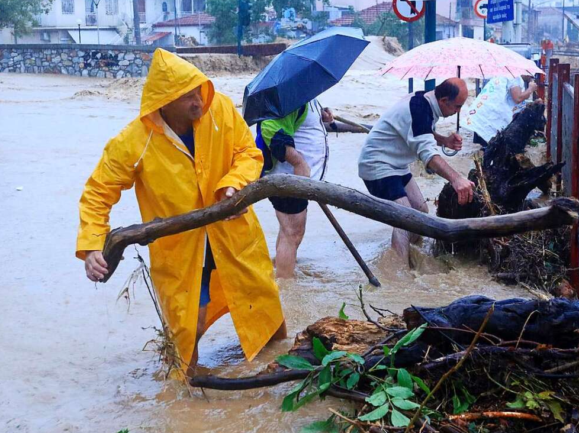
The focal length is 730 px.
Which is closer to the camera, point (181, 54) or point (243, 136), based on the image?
point (243, 136)

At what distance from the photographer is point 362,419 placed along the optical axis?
2.95m

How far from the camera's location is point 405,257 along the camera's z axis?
6.31m

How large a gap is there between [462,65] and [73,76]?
2653 centimetres

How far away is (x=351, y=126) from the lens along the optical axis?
272 inches

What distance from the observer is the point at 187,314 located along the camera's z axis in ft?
12.8

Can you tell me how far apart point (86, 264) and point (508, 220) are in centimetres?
203

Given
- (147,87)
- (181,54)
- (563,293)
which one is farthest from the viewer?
(181,54)

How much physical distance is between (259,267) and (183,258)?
1.51 ft

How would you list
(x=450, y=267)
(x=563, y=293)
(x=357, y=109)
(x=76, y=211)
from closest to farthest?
(x=563, y=293) → (x=450, y=267) → (x=76, y=211) → (x=357, y=109)

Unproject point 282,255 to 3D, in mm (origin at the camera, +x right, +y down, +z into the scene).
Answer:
(-60, 320, 5936)

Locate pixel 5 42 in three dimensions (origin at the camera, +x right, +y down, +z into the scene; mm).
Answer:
(-19428, -11891, 49934)

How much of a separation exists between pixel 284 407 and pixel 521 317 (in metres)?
1.12

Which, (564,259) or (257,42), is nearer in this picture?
(564,259)

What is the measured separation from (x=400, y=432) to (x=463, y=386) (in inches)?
16.2

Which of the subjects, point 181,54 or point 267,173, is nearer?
point 267,173

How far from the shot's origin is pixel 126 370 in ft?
14.5

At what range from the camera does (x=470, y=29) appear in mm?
49515

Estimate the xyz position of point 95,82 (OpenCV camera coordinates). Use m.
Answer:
(-7.51, -5.18, 28.19)

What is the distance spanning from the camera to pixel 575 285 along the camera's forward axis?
5015mm

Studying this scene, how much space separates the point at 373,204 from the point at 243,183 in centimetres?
85

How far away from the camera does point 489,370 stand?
312 centimetres

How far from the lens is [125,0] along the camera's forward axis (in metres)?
56.8
